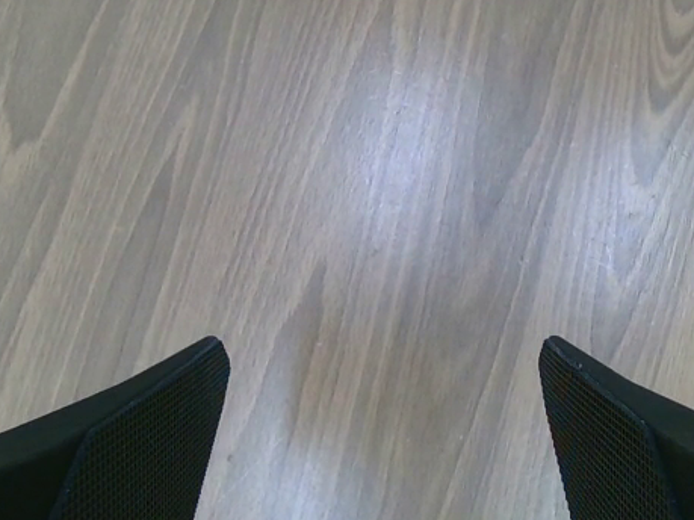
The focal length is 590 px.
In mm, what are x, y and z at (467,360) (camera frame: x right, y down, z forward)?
(53, 44, 256)

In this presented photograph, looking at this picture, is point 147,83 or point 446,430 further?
point 147,83

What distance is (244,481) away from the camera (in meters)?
0.256

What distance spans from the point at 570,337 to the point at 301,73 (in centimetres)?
17.3

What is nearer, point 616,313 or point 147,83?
point 616,313

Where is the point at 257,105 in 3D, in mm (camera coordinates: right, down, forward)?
(-41, -72, 281)

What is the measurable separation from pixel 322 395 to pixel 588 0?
0.223m

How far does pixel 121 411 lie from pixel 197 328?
0.170 m

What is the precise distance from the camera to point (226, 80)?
28.4 cm

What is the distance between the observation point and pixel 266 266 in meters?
0.269

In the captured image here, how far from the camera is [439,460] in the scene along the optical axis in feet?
0.824

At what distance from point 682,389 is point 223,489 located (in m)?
0.207

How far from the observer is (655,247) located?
0.257 m

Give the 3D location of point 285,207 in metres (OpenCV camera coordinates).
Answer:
(-0.027, -0.023, 0.273)

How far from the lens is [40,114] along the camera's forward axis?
28.9 cm

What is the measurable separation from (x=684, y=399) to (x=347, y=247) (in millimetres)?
165

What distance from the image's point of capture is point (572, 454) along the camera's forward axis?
11.9 centimetres

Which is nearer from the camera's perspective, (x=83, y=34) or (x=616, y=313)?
(x=616, y=313)

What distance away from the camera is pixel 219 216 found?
275mm

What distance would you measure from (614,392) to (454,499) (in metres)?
0.169

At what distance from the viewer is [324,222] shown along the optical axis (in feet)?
0.886
